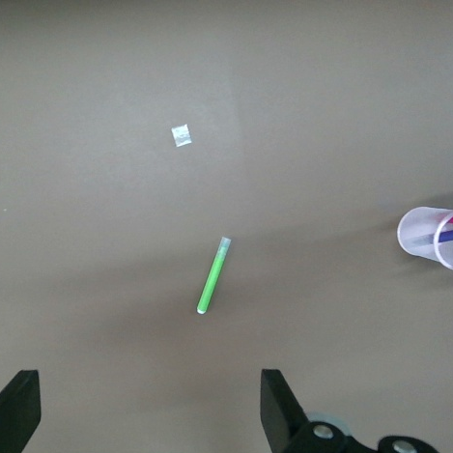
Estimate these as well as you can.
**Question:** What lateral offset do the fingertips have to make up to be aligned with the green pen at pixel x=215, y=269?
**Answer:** 3.0in right

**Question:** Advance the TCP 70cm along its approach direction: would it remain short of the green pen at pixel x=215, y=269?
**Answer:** No

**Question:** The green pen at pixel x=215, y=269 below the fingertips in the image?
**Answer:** No

